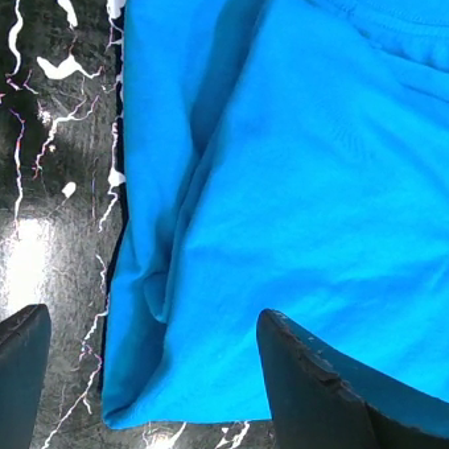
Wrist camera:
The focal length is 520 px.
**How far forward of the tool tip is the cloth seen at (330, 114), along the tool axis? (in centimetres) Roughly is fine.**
11 cm

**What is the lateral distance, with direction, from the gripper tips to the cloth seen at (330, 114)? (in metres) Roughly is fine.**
0.08 m right

